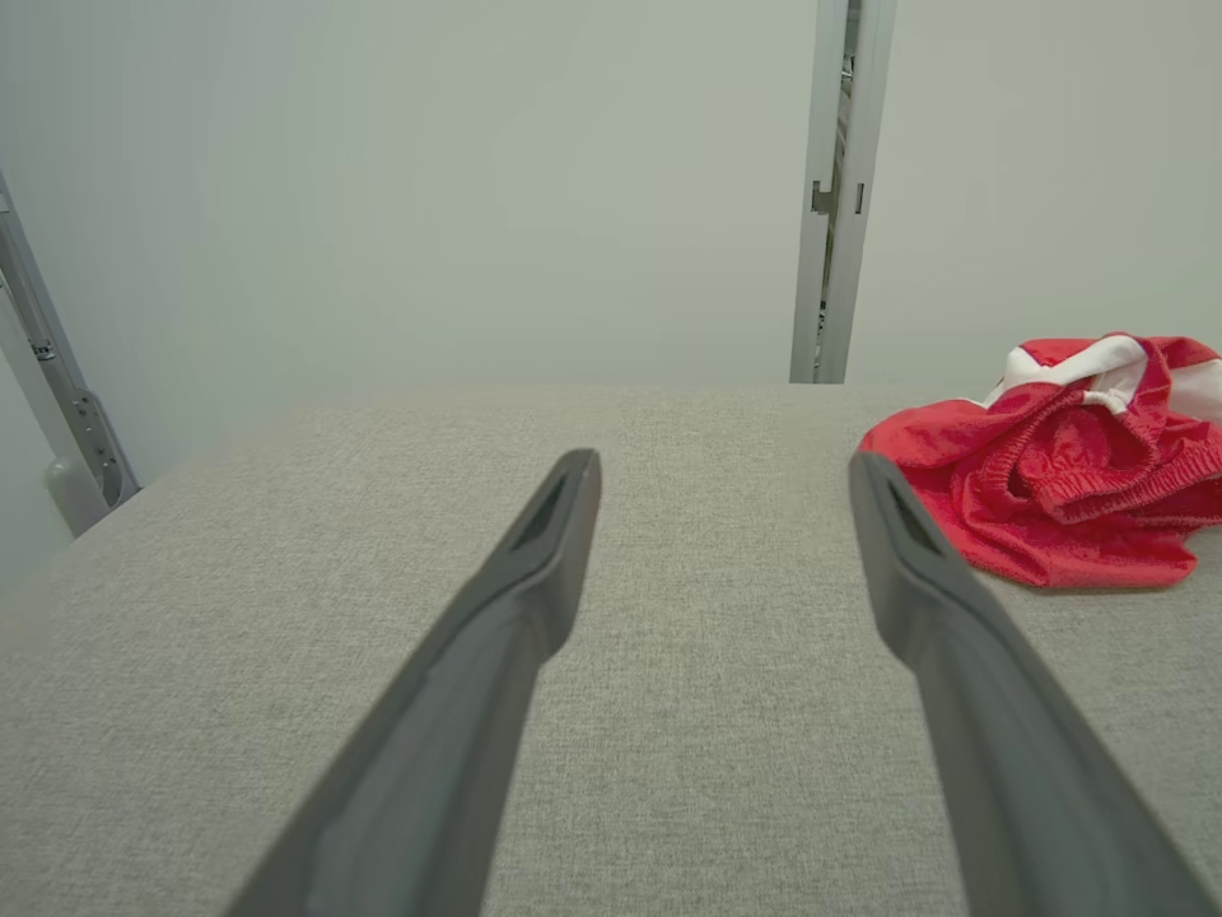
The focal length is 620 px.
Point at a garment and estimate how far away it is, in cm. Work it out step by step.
Location: (1122, 447)
Endpoints: (1007, 364), (1195, 560)
Apparent size = sqrt((1195 - 1007)**2 + (560 - 364)**2) = 272 px
Real size ~ 13.1 cm
Depth = focal length * real size / apparent size = 620 * 13.1 / 272 = 29.9 cm
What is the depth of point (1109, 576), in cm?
28.8
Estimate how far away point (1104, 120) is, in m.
0.706
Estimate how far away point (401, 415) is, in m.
0.473
